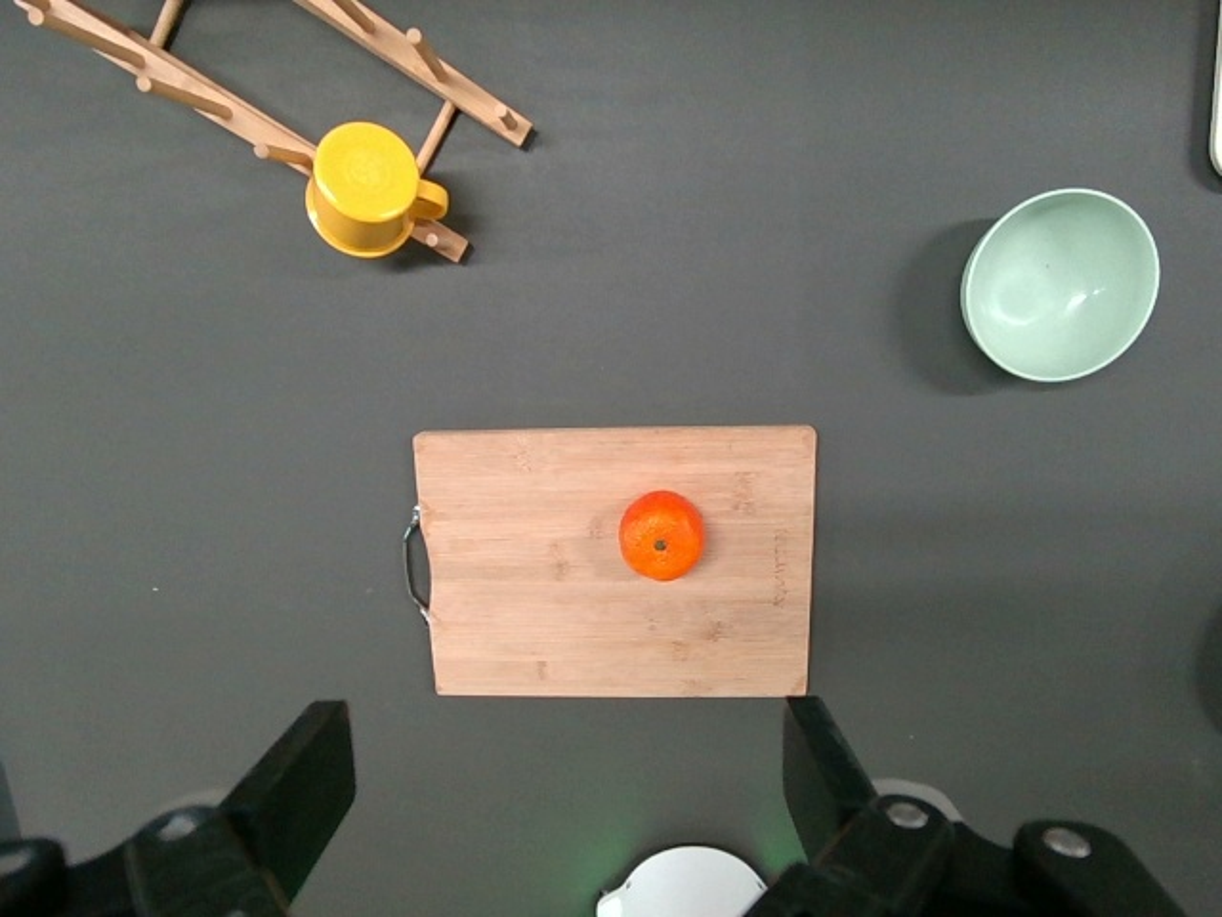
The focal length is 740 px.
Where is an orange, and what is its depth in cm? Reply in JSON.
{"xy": [663, 533], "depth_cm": 56.0}
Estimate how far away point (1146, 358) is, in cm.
58.3
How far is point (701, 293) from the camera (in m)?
0.590
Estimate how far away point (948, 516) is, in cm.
61.6
